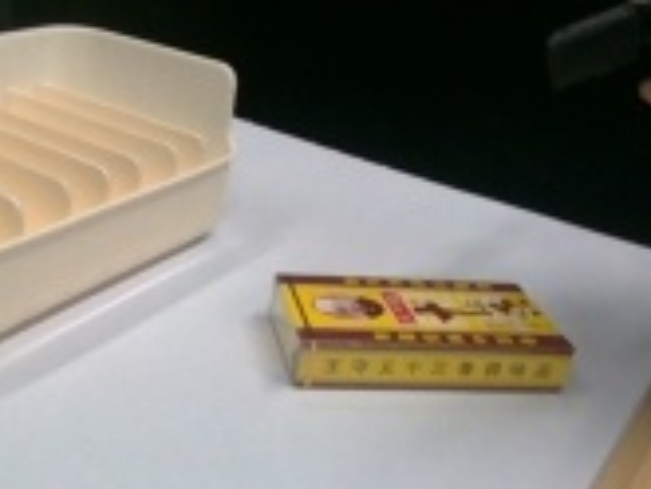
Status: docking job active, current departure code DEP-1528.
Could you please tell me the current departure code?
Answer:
It is DEP-1528.
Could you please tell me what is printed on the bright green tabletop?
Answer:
The tabletop is actually white and looks plain.
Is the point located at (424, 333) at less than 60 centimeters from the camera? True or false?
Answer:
True
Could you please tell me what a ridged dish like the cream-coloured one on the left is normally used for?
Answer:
A ridged dish like this is normally used for holding items, with the ridges keeping them raised so they can drain.
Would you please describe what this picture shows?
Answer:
A small patterned carton with printed characters lies on a pale surface near a cream ridged container, with a dark background behind them.
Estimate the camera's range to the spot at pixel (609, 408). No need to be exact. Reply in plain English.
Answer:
The spot at pixel (609, 408) sits about 40 centimeters away.
